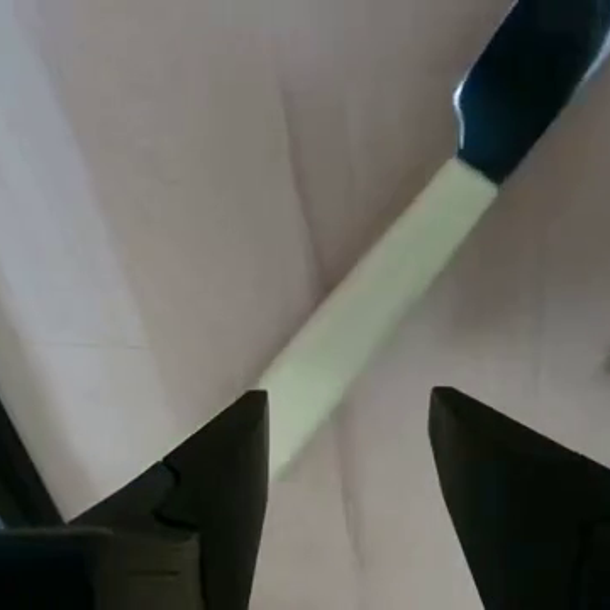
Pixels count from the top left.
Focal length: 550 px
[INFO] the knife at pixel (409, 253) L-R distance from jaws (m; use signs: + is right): 0.012
